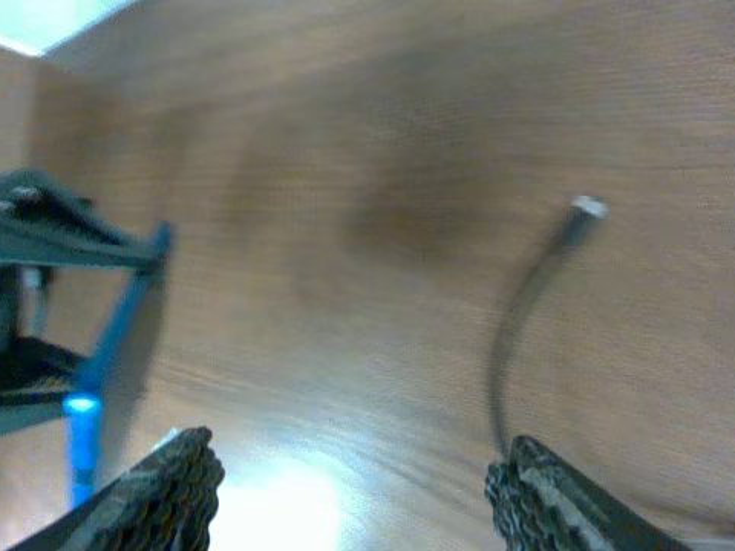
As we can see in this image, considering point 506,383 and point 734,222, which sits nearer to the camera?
point 734,222

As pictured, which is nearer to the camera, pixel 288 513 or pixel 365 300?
pixel 365 300

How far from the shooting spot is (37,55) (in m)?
0.796

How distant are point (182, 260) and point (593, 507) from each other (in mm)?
452

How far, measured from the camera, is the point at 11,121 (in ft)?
2.561

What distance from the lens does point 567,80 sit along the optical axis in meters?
0.255

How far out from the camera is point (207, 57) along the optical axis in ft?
1.568

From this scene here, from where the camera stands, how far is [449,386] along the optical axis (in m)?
0.280

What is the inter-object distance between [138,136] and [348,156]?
32.7cm

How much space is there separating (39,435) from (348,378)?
1.792 ft

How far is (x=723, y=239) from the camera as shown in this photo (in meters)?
0.207

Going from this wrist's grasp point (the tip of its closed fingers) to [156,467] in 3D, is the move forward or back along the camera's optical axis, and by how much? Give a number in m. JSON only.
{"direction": "back", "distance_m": 0.021}

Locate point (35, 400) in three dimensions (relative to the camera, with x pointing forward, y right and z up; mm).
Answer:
(238, -161, -61)

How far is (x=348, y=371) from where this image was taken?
0.327m

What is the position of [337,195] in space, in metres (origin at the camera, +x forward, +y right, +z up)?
(0.349, -0.021, 0.056)

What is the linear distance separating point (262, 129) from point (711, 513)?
377mm

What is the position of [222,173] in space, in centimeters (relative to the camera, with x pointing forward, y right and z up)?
(44.1, -12.9, 9.1)

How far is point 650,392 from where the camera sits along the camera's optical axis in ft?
0.716

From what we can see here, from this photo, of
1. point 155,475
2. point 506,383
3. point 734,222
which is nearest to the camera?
point 155,475

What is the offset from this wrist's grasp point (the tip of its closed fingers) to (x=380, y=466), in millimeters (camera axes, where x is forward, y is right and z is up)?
(208, 9, -82)

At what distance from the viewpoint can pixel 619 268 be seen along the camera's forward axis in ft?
0.759

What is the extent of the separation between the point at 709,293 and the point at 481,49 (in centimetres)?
17.8

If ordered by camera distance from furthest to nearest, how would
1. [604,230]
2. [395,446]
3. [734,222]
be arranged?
[395,446]
[604,230]
[734,222]

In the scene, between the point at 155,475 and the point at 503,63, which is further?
the point at 503,63

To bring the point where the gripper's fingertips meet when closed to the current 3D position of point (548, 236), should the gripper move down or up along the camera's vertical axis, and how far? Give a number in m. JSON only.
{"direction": "up", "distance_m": 0.054}

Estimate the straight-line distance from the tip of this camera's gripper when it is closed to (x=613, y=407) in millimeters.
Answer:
176

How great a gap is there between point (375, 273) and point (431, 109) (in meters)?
0.107
